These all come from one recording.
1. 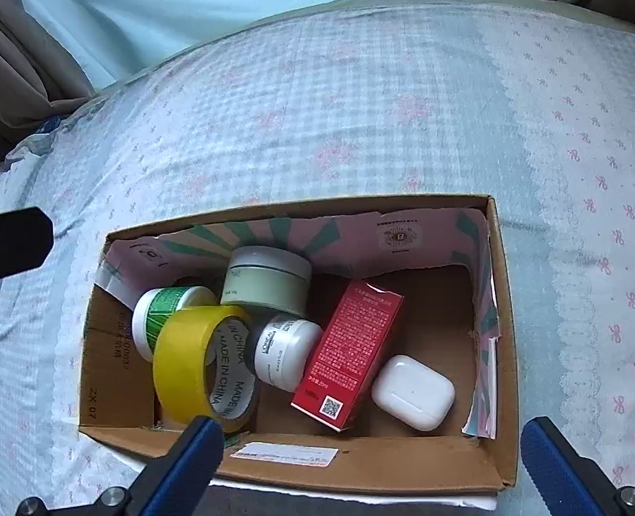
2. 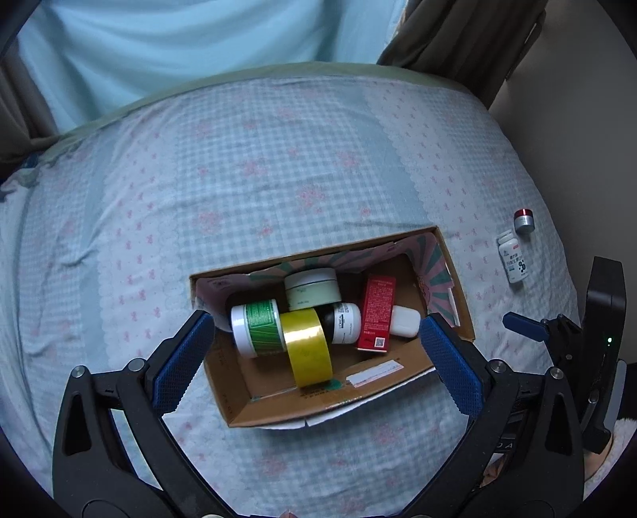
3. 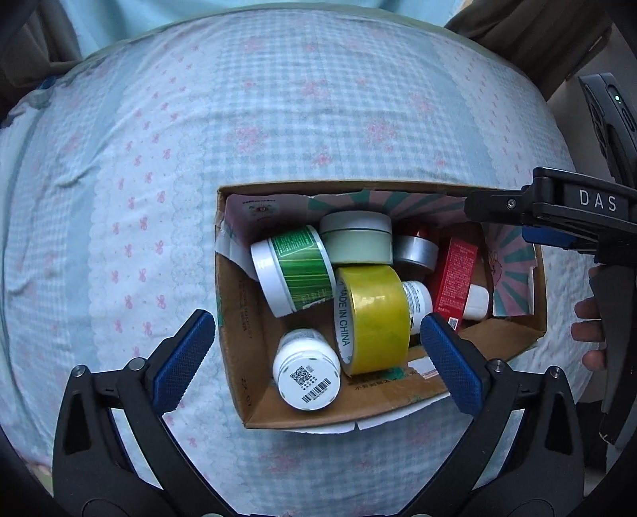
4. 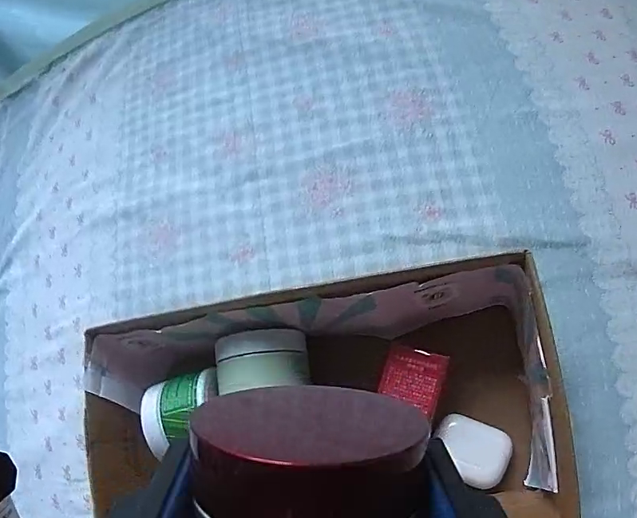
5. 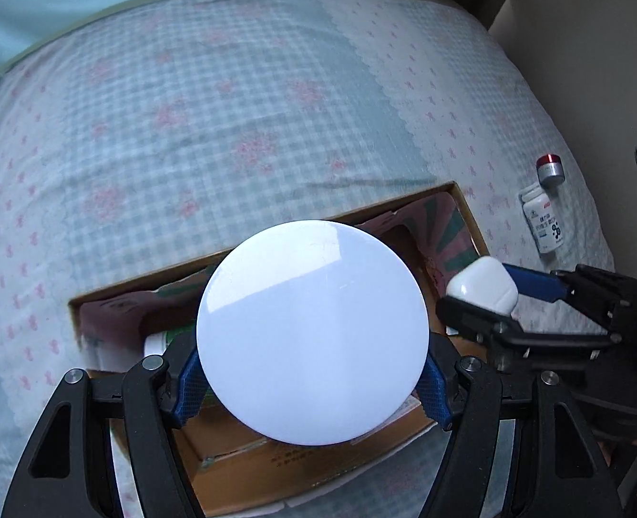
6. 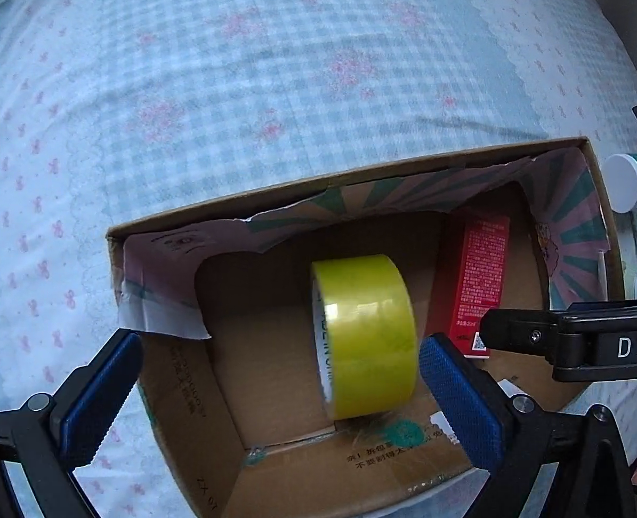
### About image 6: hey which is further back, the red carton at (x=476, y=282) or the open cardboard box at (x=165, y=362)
The red carton is the more distant one.

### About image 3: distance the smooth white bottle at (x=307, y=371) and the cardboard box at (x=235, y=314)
Estimated: 0.06 meters.

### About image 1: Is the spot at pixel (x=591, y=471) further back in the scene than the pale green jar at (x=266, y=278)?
no

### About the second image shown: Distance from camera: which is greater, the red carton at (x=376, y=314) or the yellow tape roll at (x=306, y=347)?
The red carton is the farther one.

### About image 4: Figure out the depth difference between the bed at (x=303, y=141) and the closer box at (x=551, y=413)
By about 0.20 meters.

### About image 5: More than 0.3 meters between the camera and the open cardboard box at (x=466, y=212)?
no

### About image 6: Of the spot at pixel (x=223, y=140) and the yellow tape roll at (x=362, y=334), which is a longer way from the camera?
The spot at pixel (x=223, y=140), it's more distant.

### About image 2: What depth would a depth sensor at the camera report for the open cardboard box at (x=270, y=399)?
0.25 meters from the camera.

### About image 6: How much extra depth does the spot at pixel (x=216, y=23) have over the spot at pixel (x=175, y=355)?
Approximately 0.07 meters.

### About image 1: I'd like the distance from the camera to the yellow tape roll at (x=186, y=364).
Estimated at 0.21 meters.

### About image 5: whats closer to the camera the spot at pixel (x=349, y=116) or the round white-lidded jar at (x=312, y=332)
It's the round white-lidded jar at (x=312, y=332).

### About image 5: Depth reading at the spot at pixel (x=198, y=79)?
About 0.28 meters.

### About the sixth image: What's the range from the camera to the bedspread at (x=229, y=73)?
I'd estimate 0.23 meters.

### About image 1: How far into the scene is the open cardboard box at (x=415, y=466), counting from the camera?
Roughly 0.16 meters from the viewpoint.

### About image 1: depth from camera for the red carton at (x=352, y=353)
0.22 meters or so.

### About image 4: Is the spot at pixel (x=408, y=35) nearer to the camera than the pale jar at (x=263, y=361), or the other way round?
The pale jar at (x=263, y=361) is closest.

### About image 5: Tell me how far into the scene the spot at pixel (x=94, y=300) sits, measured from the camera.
Estimated at 0.15 meters.

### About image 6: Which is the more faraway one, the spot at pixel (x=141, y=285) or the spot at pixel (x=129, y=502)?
The spot at pixel (x=129, y=502) is deeper.

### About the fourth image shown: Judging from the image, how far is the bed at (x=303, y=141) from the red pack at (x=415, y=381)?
roughly 0.23 meters

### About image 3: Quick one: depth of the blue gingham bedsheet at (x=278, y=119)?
The depth is 0.27 meters.

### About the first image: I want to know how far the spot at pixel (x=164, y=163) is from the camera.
That's 0.43 meters.

